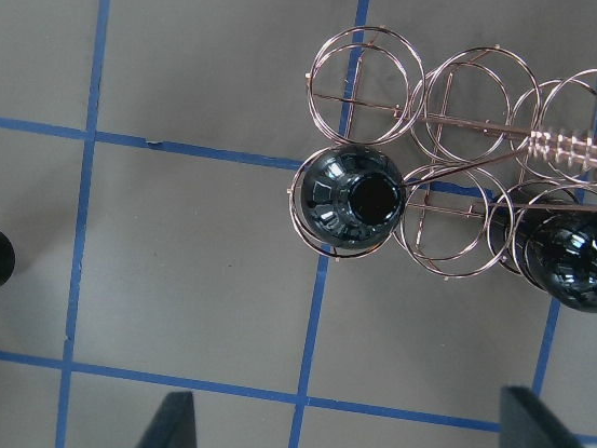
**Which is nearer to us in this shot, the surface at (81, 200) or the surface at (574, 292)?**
The surface at (574, 292)

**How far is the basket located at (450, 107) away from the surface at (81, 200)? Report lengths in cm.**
Approximately 37.4 cm

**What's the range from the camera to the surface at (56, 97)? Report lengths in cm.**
Approximately 48.7 cm

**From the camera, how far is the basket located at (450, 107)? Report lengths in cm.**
Approximately 47.6 cm

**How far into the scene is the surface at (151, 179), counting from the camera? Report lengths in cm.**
Approximately 49.6 cm

